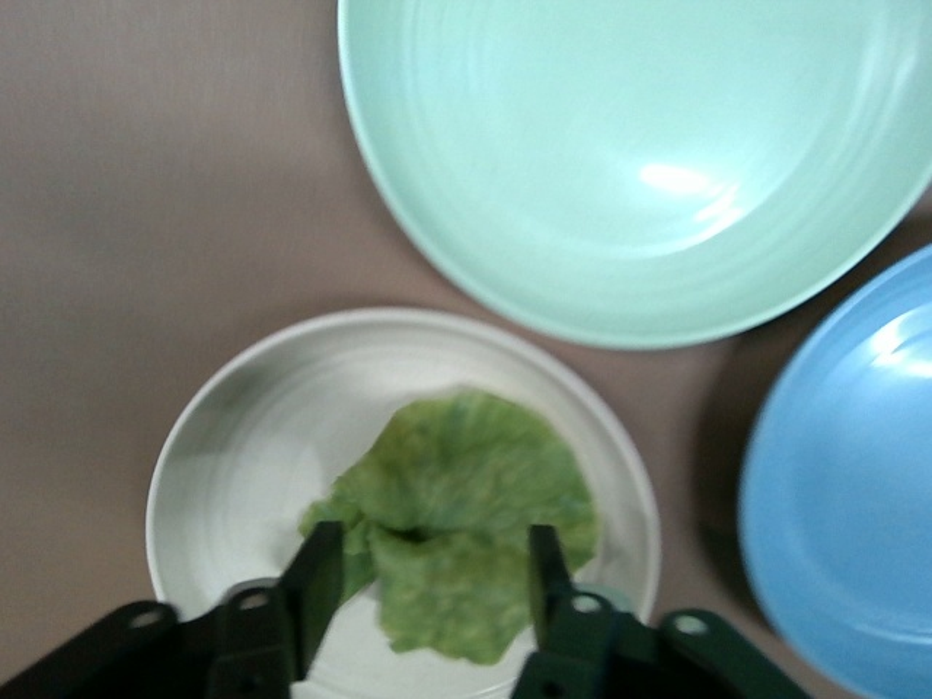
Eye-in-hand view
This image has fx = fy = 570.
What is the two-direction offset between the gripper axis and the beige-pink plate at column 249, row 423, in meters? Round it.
It's 0.08 m to the left and 0.03 m up in the gripper's frame.
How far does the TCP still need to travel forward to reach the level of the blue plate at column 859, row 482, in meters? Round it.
About 0.05 m, forward only.
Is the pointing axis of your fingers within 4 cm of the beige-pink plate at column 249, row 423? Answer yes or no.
No.
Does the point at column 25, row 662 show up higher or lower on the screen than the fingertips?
The point at column 25, row 662 is lower in the image.
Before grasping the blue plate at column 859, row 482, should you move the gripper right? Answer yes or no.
Yes.
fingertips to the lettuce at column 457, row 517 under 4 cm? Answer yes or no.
No.
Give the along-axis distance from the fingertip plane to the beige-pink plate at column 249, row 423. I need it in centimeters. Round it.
6 cm along the approach axis.
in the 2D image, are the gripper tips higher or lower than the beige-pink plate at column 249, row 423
In the 2D image, the gripper tips appear lower than the beige-pink plate at column 249, row 423.
